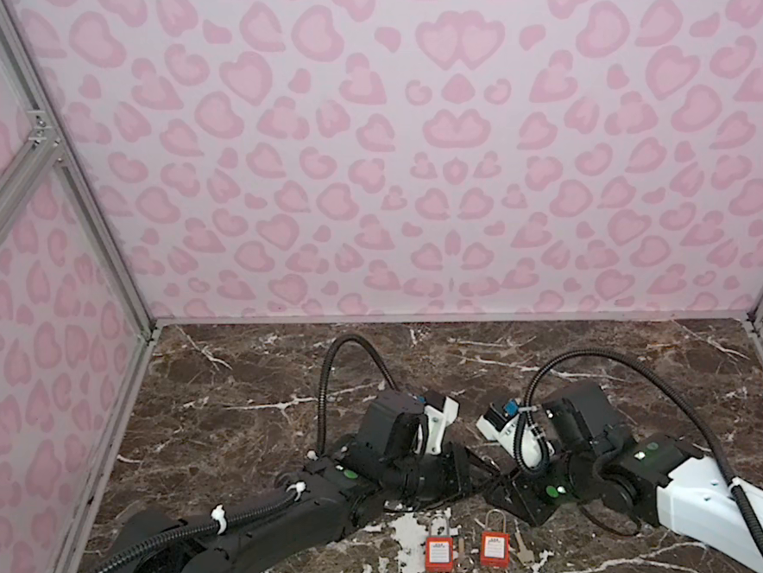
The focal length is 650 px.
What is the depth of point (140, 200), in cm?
106.8
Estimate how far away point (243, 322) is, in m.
1.235
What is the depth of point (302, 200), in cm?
106.8
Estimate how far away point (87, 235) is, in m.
1.072
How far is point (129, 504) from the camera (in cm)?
99.0
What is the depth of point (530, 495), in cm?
74.2
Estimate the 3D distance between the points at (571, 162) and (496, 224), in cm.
15.8
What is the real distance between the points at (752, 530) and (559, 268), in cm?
75.0
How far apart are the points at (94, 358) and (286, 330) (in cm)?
33.2
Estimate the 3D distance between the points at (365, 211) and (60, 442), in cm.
60.9
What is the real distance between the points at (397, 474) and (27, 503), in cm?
56.9
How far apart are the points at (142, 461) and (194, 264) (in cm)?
36.3
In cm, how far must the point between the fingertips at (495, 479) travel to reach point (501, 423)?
13.1
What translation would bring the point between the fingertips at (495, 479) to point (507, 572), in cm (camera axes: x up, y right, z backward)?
-14.2, 2.5, -6.2
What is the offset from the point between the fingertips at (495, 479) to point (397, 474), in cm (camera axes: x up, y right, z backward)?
2.4, -12.5, 11.2
